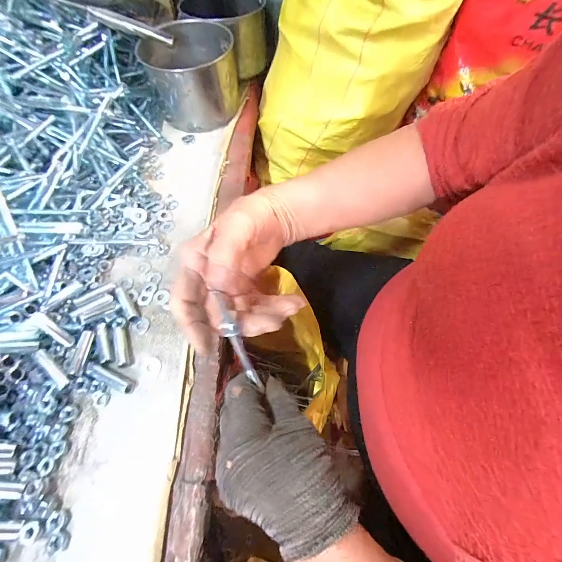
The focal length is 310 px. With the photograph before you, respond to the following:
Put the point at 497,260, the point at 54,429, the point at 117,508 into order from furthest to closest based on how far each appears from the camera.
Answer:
the point at 54,429, the point at 117,508, the point at 497,260

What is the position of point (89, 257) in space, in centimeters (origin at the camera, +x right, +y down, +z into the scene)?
(-21.7, -2.6, 35.5)

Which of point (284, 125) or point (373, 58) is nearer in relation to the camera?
point (373, 58)

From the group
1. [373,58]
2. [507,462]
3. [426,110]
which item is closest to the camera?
[507,462]

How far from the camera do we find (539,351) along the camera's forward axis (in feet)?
0.52

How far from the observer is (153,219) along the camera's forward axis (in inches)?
15.57

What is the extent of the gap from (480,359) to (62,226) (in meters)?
0.38

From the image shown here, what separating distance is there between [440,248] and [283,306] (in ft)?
0.41

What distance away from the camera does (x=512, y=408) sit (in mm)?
165

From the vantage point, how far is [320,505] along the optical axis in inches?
8.13

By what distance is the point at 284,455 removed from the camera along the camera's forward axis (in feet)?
0.70

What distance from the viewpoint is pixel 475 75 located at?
422mm

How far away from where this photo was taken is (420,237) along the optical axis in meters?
0.53

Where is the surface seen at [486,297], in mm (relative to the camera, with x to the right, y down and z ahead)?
(123, 10, 188)

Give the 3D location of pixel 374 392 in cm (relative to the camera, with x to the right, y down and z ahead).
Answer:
(9.6, 11.4, 32.2)

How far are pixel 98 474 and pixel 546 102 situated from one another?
433 mm

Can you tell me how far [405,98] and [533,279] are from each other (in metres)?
0.41

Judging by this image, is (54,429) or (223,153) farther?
(223,153)

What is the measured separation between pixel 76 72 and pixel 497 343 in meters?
0.58

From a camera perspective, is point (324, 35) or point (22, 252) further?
point (324, 35)

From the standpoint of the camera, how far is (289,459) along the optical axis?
0.21m

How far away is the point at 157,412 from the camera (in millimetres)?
285

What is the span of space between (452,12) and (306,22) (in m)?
0.19
